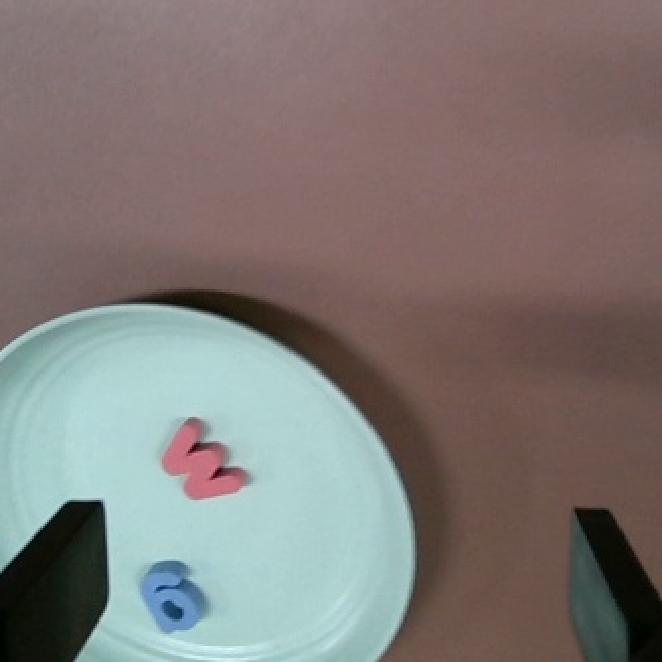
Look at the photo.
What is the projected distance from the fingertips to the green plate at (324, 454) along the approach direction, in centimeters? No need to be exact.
16 centimetres

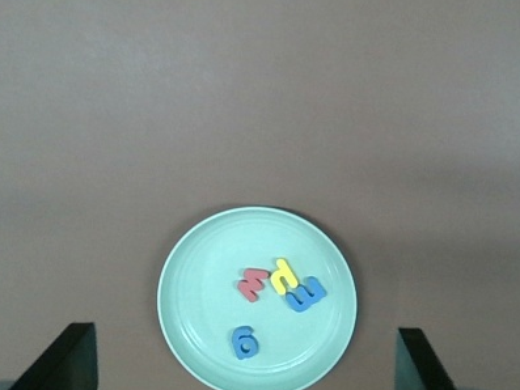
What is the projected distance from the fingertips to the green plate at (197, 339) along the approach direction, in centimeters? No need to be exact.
36 centimetres

